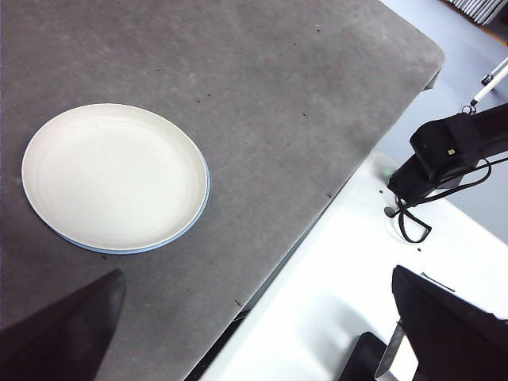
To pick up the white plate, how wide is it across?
roughly 21.3 cm
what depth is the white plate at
The camera is 45.2 cm from the white plate.
